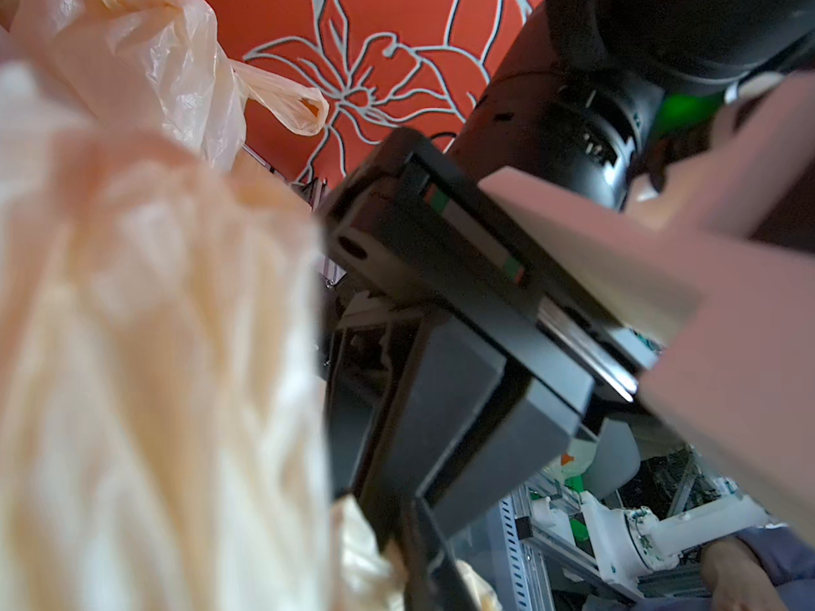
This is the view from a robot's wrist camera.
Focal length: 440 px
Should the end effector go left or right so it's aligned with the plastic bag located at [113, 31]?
left

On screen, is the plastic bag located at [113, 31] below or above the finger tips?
above

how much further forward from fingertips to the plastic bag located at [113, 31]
0.303 meters

